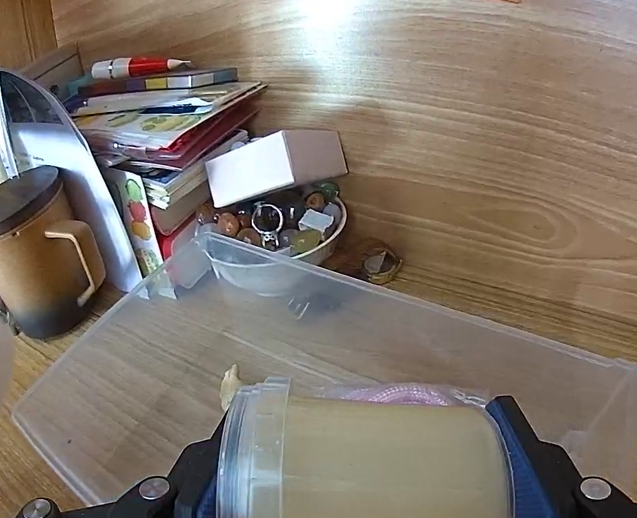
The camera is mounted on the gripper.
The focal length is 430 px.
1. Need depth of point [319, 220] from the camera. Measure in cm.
28.7
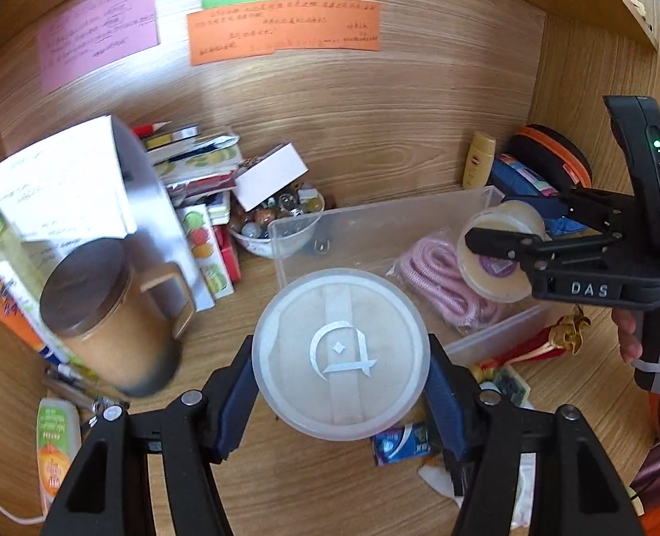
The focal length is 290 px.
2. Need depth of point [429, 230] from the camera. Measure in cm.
30.8
